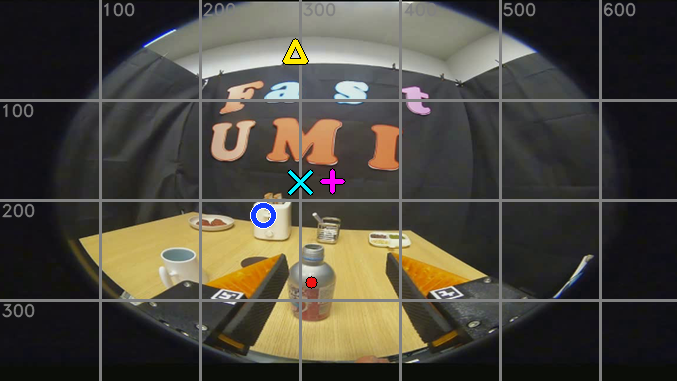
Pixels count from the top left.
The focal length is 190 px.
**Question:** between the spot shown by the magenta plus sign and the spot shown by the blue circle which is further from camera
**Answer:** spot shown by the magenta plus sign

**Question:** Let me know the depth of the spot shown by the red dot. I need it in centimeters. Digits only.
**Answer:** 23.6

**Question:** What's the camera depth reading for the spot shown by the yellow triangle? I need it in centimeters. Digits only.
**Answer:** 103.4

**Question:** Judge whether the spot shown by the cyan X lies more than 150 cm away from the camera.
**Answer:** No

